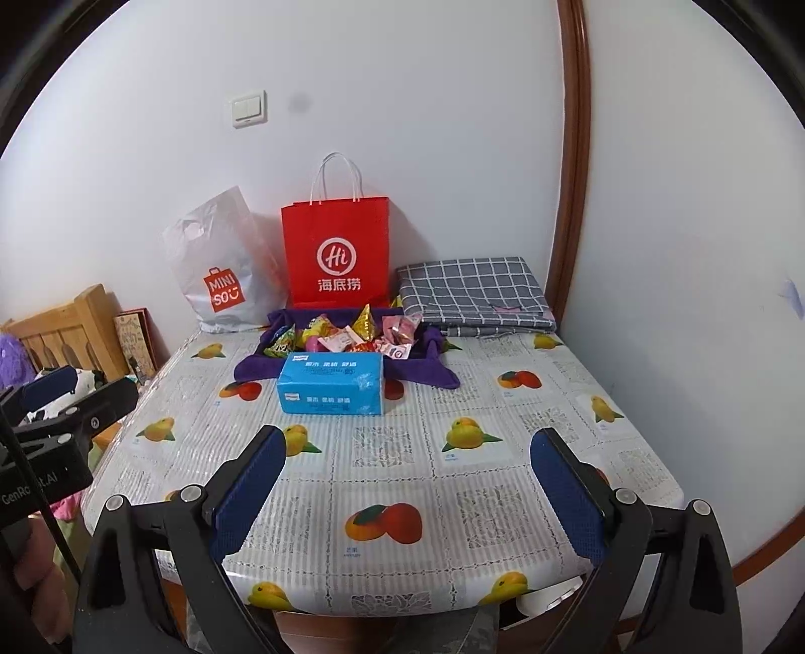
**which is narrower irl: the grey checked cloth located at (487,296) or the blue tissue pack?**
blue tissue pack

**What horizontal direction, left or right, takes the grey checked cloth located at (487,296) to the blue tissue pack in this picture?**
left

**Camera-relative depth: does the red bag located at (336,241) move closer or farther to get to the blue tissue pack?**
closer

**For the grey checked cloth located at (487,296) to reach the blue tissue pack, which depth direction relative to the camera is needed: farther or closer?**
closer

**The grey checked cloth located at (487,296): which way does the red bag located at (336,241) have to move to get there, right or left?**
right

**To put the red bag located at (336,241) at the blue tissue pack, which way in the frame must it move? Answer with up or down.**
down

